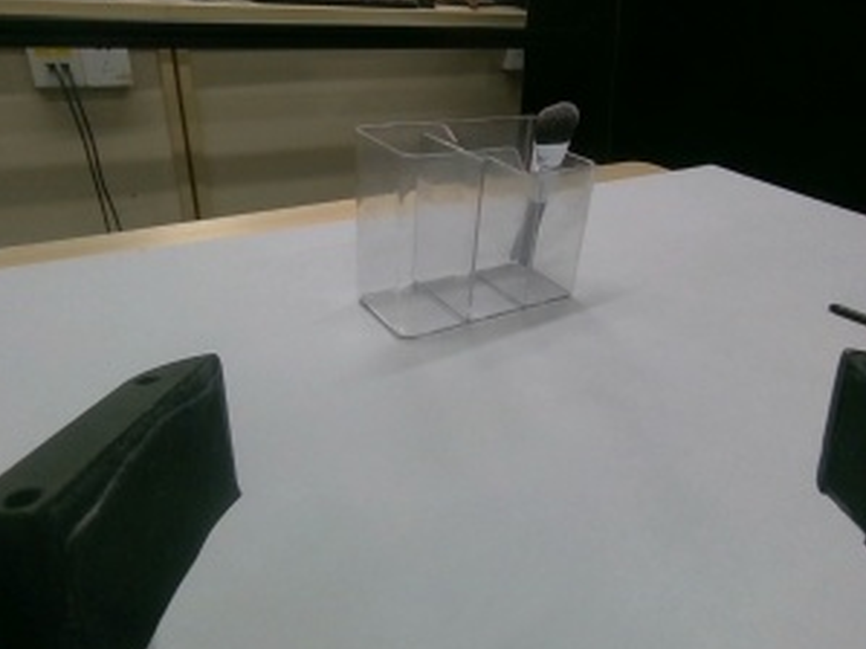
In image terms, the vertical direction the organizer near [470, 221] must move to reach the wall socket plate near [99, 68] is up.
Left/right direction to push the organizer near [470, 221] to the wall socket plate near [99, 68]: left.
the depth move for the wall socket plate near [99, 68] to reach the organizer near [470, 221], relative to the camera, is closer
